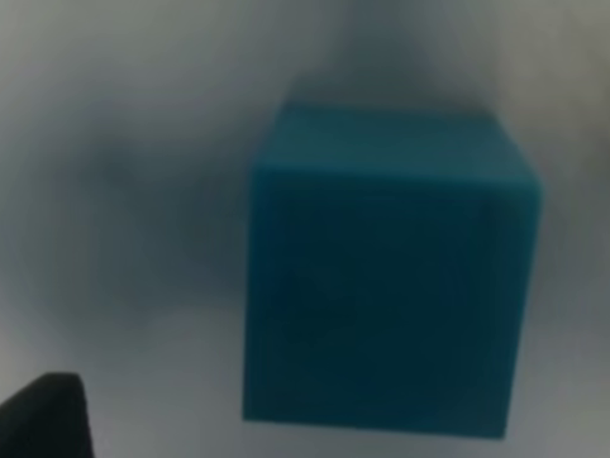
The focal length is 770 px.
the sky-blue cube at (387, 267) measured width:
0.041 meters
